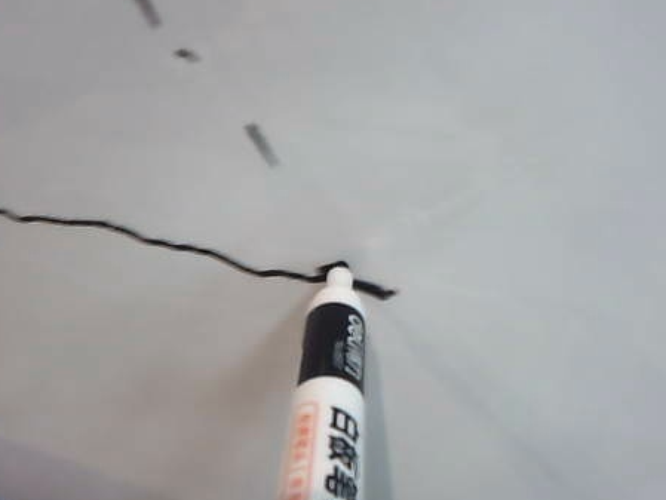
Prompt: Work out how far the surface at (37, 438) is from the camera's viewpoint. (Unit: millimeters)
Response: 302 millimeters

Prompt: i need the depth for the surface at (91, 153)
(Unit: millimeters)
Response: 208 millimeters

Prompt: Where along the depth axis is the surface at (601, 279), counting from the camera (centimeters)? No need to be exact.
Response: 16 centimeters

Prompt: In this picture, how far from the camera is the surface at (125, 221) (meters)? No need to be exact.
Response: 0.22 meters

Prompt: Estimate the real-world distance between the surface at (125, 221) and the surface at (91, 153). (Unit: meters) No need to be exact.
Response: 0.02 meters

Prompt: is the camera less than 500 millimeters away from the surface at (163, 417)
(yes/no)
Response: yes

